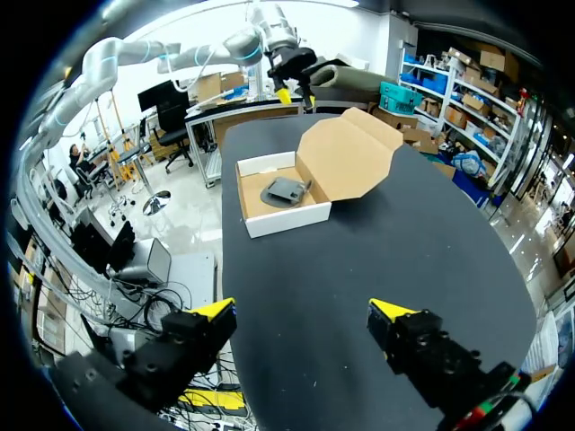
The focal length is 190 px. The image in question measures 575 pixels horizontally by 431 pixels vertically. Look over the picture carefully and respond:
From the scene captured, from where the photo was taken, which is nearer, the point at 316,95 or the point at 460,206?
the point at 460,206

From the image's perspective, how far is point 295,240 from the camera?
12.33 inches

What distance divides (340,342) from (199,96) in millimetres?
2041

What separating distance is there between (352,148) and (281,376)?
38.6cm

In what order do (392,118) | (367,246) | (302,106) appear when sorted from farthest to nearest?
(392,118) > (302,106) > (367,246)

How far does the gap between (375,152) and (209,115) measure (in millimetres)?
1364

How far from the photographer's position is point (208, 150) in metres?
2.111

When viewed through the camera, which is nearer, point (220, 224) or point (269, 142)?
point (269, 142)

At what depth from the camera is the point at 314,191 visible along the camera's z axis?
373mm

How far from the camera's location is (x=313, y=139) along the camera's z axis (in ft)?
1.325

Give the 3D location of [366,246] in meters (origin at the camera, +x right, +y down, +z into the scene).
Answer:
(0.112, 0.028, 0.305)

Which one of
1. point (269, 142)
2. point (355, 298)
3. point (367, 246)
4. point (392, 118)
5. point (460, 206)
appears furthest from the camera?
point (392, 118)

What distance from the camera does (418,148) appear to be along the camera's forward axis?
60.36 inches

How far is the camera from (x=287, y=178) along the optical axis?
16.71 inches

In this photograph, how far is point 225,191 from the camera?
402mm

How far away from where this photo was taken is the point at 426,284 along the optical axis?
25.5cm

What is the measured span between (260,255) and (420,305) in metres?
0.266

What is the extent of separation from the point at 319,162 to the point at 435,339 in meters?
0.367

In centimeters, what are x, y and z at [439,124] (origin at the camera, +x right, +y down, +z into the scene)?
(207.8, -157.0, 189.1)

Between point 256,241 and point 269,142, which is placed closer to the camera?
point 256,241

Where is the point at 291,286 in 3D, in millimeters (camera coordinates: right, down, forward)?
(-12, 81, 259)

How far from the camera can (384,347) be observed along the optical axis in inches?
2.98

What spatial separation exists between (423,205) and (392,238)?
0.163 metres
